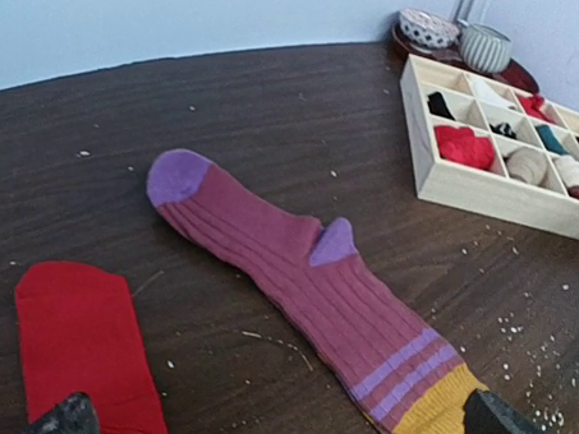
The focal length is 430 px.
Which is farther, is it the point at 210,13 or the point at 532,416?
the point at 210,13

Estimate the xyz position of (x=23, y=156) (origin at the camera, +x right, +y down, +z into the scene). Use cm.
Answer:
(-26.7, -5.9, 37.2)

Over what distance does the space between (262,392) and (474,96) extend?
47.9cm

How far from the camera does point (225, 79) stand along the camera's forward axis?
1.743 feet

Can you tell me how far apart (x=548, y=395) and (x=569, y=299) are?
0.122 metres

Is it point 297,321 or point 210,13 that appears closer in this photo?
point 297,321

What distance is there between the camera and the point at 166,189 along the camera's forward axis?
33.9 centimetres

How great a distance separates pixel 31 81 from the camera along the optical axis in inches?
18.87

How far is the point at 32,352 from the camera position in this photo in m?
0.234

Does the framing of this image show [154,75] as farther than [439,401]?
Yes

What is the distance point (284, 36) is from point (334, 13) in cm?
10.2

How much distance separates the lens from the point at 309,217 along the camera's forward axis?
0.362 meters

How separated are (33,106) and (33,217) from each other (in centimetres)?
18.6

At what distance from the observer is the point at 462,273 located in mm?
367

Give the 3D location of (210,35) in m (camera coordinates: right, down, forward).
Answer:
(-0.115, -0.266, 0.582)

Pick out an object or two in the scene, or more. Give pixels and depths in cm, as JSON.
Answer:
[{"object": "red sock", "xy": [81, 355], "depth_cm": 24.2}]

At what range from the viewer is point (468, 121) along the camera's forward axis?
20.45 inches

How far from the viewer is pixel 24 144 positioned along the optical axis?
0.384 metres
